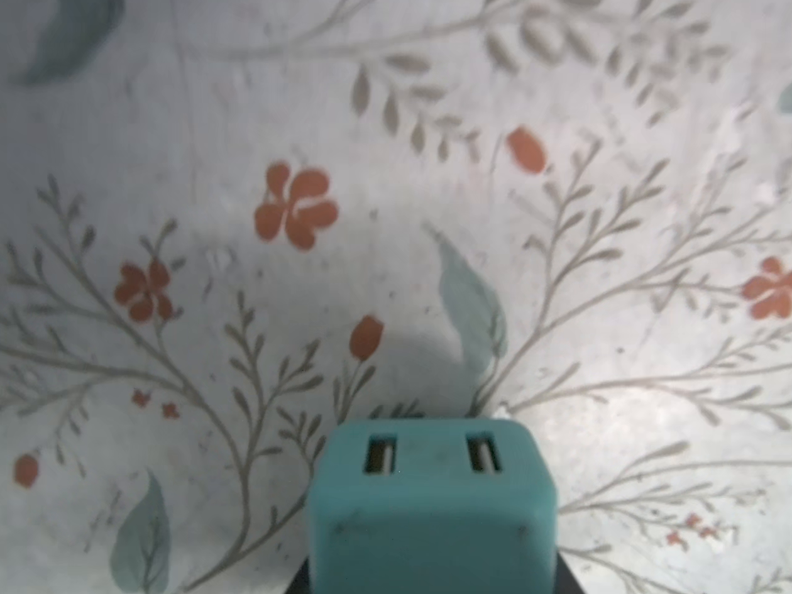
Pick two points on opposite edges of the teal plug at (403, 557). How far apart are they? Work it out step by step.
Physical size ≈ 4.0 cm
Opposite edges: (308, 557), (556, 557)
Size in the image = 556 - 308 = 248 px
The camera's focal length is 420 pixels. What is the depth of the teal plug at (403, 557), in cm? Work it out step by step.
Depth = focal length · physical size / size in the image = 420 · 4.0 / 248 = 6.8 cm
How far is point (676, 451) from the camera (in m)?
0.101
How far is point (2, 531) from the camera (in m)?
0.099
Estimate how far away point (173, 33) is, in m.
0.079
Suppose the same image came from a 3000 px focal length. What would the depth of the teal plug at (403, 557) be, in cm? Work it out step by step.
Depth = focal length · physical size / size in the image = 3000 · 4.0 / 248 = 48.4 cm
